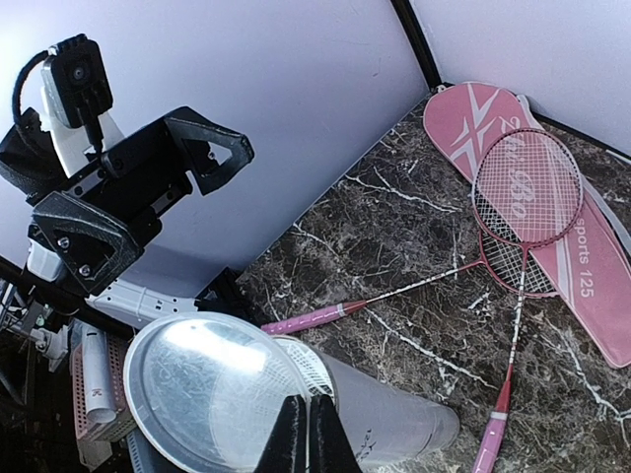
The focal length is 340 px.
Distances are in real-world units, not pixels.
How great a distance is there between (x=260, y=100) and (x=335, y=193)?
0.261 metres

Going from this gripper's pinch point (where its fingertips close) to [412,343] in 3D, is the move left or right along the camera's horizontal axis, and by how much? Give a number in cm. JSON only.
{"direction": "right", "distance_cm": 16.2}

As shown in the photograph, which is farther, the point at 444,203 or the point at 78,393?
the point at 78,393

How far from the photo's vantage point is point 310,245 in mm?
702

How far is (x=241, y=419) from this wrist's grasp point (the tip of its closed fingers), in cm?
2.5

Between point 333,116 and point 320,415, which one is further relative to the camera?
point 333,116

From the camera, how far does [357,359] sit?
51.9 cm

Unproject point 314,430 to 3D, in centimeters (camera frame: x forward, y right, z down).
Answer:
(7.3, 0.2, 4.7)

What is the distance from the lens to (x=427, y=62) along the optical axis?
73.9 centimetres

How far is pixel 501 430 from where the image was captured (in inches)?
13.14

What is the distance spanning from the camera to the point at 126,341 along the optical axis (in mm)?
766

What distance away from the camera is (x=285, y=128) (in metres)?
0.683

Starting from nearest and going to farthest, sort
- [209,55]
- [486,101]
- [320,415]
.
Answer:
[320,415]
[209,55]
[486,101]

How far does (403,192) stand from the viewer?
2.117 ft

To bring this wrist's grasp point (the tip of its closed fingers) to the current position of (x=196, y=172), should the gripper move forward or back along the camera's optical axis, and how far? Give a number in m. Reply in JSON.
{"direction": "forward", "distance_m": 0.136}

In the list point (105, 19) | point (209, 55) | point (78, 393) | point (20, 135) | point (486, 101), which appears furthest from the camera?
point (78, 393)

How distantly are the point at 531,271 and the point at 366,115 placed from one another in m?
0.515

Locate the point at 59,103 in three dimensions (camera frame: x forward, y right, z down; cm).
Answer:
(15.1, -14.4, -7.8)

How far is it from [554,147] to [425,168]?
0.265m

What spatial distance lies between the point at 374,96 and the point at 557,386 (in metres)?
0.696

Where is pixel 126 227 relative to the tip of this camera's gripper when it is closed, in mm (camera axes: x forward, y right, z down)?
(44, -81, -56)

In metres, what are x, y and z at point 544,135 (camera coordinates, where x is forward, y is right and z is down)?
(0.495, 0.437, -0.186)

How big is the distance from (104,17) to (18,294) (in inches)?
26.74

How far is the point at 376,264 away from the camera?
59.5 cm

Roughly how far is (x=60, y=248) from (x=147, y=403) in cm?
11.3

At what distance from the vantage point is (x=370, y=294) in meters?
0.570

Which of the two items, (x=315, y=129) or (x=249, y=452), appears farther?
(x=315, y=129)
